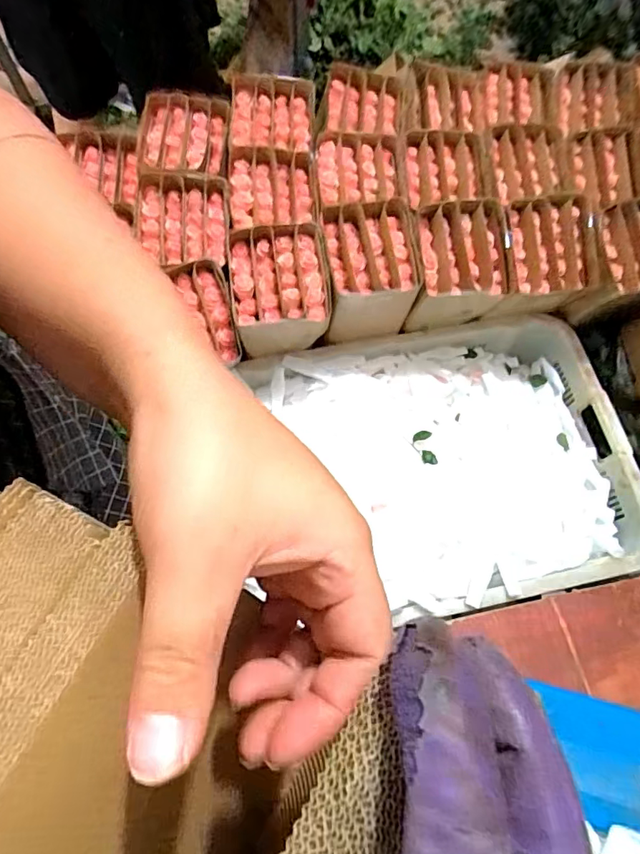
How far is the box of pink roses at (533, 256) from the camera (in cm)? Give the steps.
Edges: (540, 198), (540, 313)
True size: about 19.5 cm
Size in the image = 313 - 198 = 115 px
Focal length: about 510 px
Depth = focal length * true size / size in the image = 510 * 19.5 / 115 = 86.5 cm
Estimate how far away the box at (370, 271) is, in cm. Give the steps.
Edges: (368, 203), (368, 339)
True size: about 22.9 cm
Size in the image = 339 - 203 = 136 px
Depth = focal length * true size / size in the image = 510 * 22.9 / 136 = 85.9 cm
